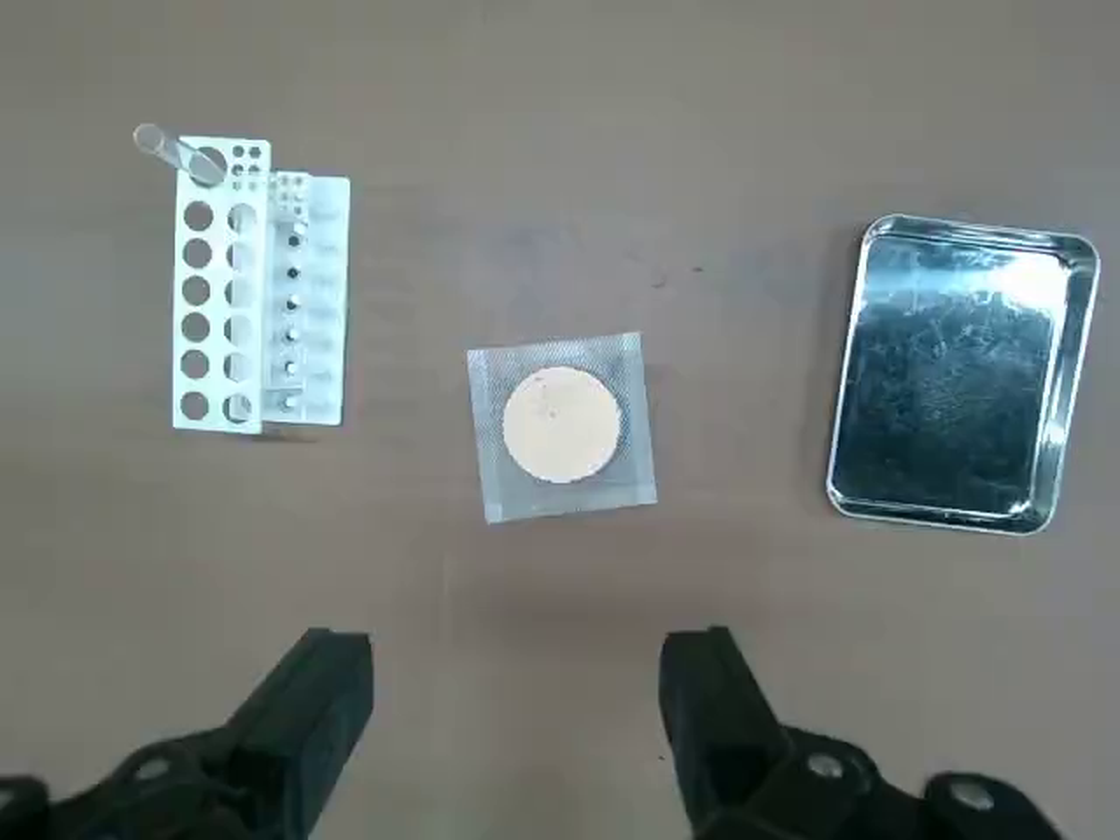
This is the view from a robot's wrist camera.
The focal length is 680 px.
- What is the distance between the camera and the shiny metal tray? [cm]
= 59.4
- I'm about to grab the shiny metal tray. How wide is it? [cm]
= 20.4
